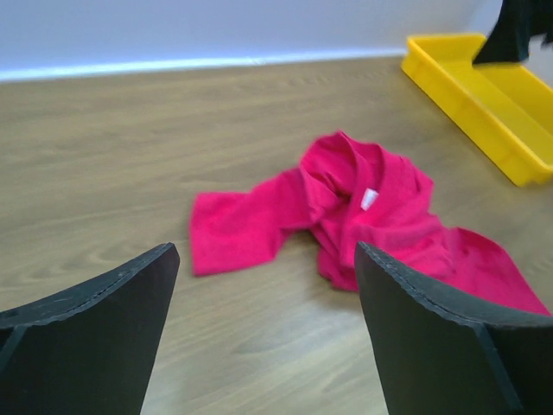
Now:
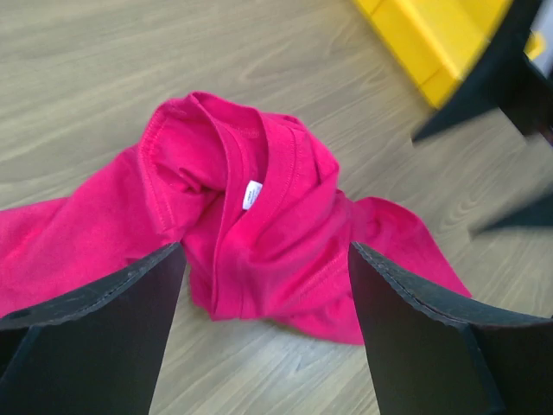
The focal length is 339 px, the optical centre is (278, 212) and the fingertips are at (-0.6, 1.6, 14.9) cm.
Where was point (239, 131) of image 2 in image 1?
[364, 158]
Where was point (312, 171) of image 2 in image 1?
[414, 185]
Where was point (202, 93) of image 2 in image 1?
[343, 132]
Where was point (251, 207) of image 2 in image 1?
[369, 208]
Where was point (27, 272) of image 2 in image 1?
[220, 230]
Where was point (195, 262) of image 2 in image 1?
[327, 239]
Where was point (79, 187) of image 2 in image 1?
[256, 186]
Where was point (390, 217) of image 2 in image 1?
[477, 248]
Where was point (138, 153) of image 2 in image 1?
[299, 164]
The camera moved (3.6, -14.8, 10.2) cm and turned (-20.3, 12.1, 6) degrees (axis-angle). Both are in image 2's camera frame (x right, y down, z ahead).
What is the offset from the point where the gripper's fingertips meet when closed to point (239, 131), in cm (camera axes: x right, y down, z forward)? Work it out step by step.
Match in image 1: (364, 158)
Lens distortion: small
Corrected for the turn = (364, 158) rotated by (20.3, -12.1, -6) degrees = (283, 19)
Disparity in y = 19 − 131 = -112 px
Pixels from centre = 19 − 212 = -193 px
Depth = (focal length × move down − pixels from centre × move ahead) ÷ disparity = (339 × (-14.8) − (-193) × 10.2) ÷ (-112) = (-5017.2 − (-1968.6)) ÷ (-112) = -3048.6 ÷ (-112) = 27.2 cm
Right of the camera = (x − centre x) × depth ÷ focal length = (239 − 278) × 27.2 ÷ 339 = -3.1 cm
Down from the camera = (y − centre y) × depth ÷ focal length = (131 − 212) × 27.2 ÷ 339 = -6.5 cm
Offset = (right, down, depth) − fingertips = (-3.1, -6.5, 27.2) − (-0.6, 1.6, 14.9) = (-2.5, -8.1, 12.3) cm
If I closed now, would that point be between the fingertips? no
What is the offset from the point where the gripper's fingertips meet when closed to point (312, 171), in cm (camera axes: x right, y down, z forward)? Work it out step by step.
Match in image 1: (414, 185)
Lens distortion: small
Corrected for the turn = (414, 185) rotated by (20.3, -12.1, -6) degrees = (335, 49)
Disparity in y = 49 − 171 = -122 px
Pixels from centre = 49 − 212 = -163 px
Depth = (focal length × move down − pixels from centre × move ahead) ÷ disparity = (339 × (-14.8) − (-163) × 10.2) ÷ (-122) = (-5017.2 − (-1662.6)) ÷ (-122) = -3354.6 ÷ (-122) = 27.5 cm
Right of the camera = (x − centre x) × depth ÷ focal length = (312 − 278) × 27.5 ÷ 339 = 2.8 cm
Down from the camera = (y − centre y) × depth ÷ focal length = (171 − 212) × 27.5 ÷ 339 = -3.3 cm
Offset = (right, down, depth) − fingertips = (2.8, -3.3, 27.5) − (-0.6, 1.6, 14.9) = (3.4, -4.9, 12.6) cm
If I closed now, would that point be between the fingertips? no
